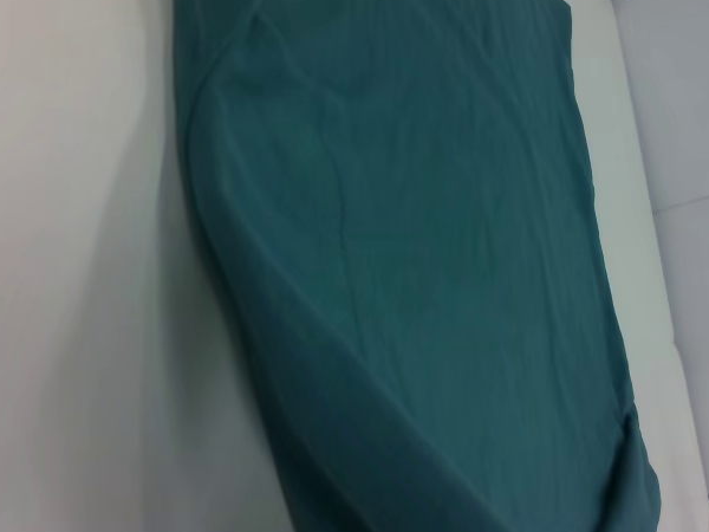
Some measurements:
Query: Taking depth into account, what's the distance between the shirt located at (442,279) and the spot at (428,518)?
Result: 14.0 cm
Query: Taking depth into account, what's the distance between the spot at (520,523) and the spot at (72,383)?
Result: 26.6 cm
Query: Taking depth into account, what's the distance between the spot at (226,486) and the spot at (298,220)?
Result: 9.8 cm
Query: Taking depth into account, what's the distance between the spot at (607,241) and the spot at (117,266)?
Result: 60.5 cm
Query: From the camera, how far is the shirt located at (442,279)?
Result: 36.0 cm
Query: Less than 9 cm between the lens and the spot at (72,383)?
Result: no
